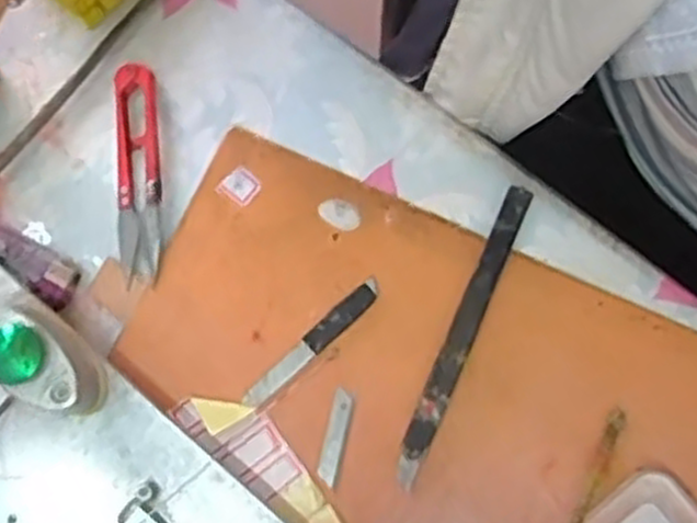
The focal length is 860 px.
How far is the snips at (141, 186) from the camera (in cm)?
39.6
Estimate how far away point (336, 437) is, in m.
0.37
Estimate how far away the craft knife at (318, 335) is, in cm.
38.0
